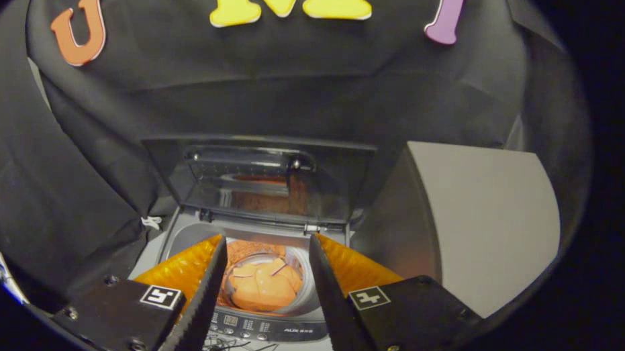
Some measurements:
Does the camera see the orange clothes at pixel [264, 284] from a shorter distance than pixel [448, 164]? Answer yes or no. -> no
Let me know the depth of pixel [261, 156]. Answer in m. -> 0.27 metres
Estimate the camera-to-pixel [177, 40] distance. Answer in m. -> 0.35 metres
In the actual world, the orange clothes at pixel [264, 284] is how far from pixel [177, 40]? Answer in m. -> 0.94 metres
